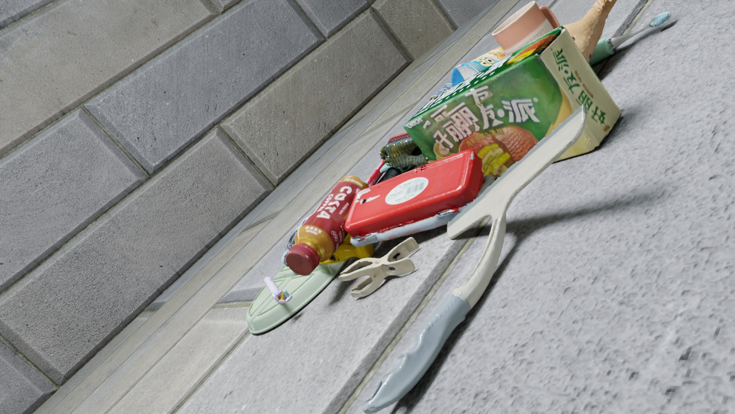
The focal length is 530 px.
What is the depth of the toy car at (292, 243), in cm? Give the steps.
Edge pixels: (308, 215), (284, 265)
Real span ≈ 9.0 cm
Span in the image = sqrt((308 - 284)^2 + (265 - 215)^2) = 55 px
Distance = focal length * real span / span in the image = 530 * 9.0 / 55 = 86.7 cm
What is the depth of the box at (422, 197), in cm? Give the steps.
Edge pixels: (345, 225), (483, 177)
Real span ≈ 18.5 cm
Span in the image = sqrt((483 - 345)^2 + (225 - 177)^2) = 146 px
Distance = focal length * real span / span in the image = 530 * 18.5 / 146 = 67.2 cm
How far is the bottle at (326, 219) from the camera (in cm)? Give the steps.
Edge pixels: (361, 180), (294, 272)
Real span ≈ 15.8 cm
Span in the image = sqrt((361 - 294)^2 + (272 - 180)^2) = 114 px
Distance = focal length * real span / span in the image = 530 * 15.8 / 114 = 73.5 cm
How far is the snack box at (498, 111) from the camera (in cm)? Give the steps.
Edge pixels: (428, 159), (590, 67)
Real span ≈ 21.7 cm
Span in the image = sqrt((590 - 428)^2 + (159 - 67)^2) = 186 px
Distance = focal length * real span / span in the image = 530 * 21.7 / 186 = 61.8 cm
